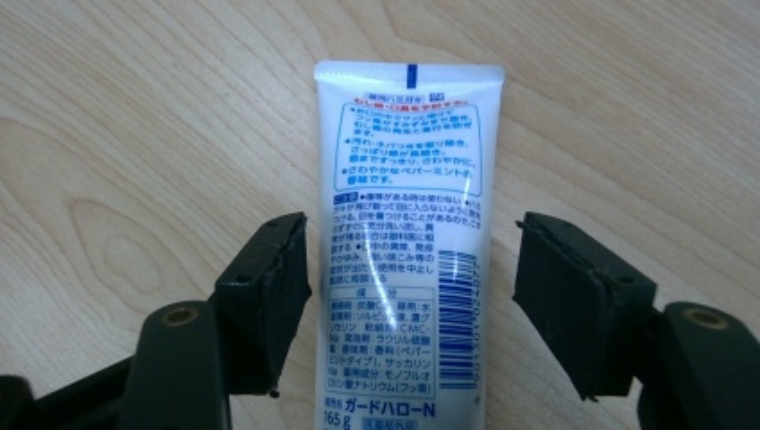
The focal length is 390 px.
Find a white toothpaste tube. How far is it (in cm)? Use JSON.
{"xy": [407, 113], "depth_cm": 12.2}
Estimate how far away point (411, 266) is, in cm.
9.4
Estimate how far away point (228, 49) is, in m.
0.141
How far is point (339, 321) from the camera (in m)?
0.093
